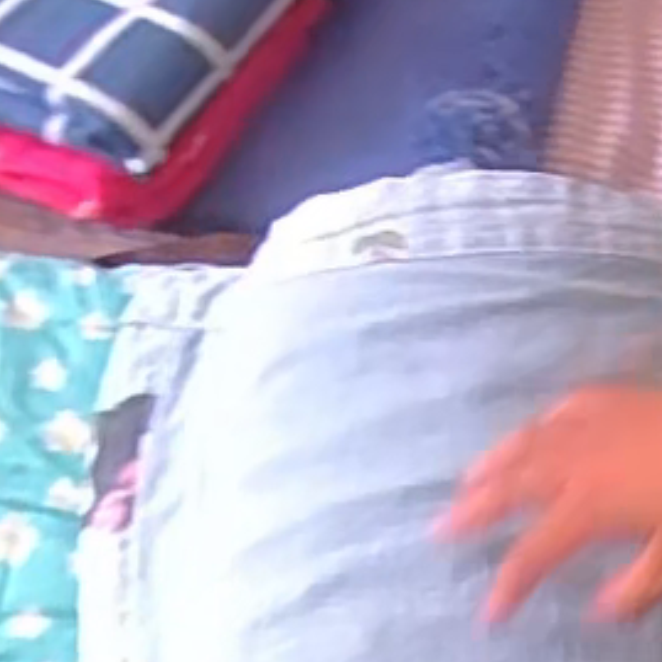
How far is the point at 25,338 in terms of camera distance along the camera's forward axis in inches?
33.09

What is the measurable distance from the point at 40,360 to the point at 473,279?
0.897 feet

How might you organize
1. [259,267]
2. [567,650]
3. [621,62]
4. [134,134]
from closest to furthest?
[567,650] < [259,267] < [134,134] < [621,62]

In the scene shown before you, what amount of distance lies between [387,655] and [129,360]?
10.98 inches

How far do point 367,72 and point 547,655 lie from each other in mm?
523

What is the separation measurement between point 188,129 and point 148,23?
0.074 m

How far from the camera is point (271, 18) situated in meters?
0.981

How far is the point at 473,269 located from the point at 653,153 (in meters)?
0.377

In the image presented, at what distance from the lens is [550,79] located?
100.9cm

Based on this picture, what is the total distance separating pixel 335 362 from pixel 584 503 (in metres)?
0.177

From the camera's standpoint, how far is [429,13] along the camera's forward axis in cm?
101.8

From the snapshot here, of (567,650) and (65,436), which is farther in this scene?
(65,436)

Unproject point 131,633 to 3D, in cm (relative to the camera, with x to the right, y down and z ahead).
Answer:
(-10.0, 15.4, 73.6)

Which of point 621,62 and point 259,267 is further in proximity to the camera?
point 621,62

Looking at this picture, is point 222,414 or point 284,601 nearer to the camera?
point 284,601

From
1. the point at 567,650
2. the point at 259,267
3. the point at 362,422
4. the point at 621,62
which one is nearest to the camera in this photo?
the point at 567,650

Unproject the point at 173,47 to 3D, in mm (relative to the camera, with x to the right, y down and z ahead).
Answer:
(-103, -186, 918)

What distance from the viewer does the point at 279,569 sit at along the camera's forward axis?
645 millimetres

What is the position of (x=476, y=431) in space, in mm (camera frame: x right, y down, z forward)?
(69, 48, 655)

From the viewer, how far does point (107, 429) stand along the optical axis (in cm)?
79.2

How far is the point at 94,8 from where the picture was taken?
0.952 m

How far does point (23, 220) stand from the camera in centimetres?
102.6

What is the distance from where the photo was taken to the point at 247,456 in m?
0.693
